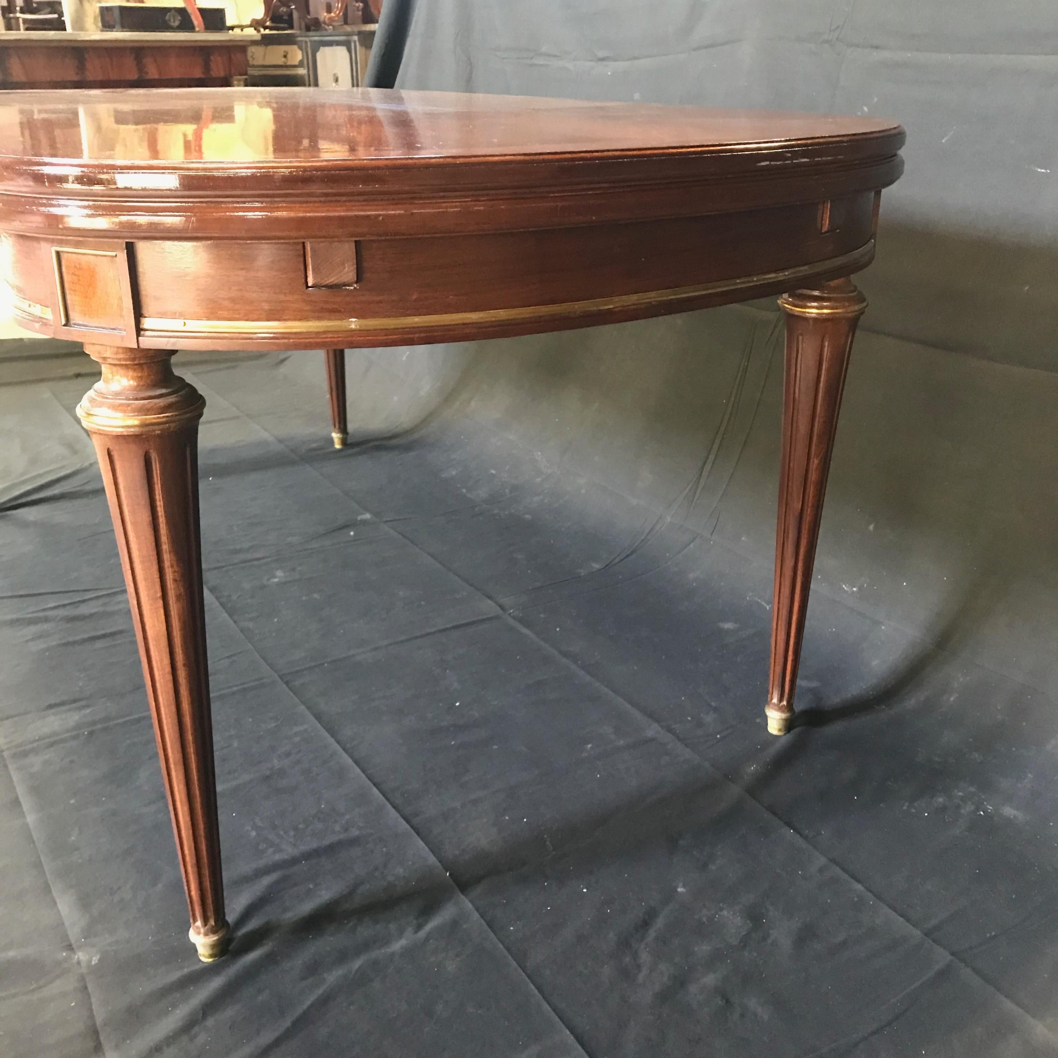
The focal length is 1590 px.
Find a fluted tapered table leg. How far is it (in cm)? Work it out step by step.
Pixel: (166, 594)
Opposite edges: (132, 349), (213, 959)
Size in pixels = √((213 − 132)² + (959 − 349)²) = 615 px
Actual size ≈ 58.0 cm
Depth = focal length × actual size ÷ size in pixels = 1590 × 58.0 ÷ 615 = 150.0 cm
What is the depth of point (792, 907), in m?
1.78
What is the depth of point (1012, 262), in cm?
212.0
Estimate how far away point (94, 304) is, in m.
1.40
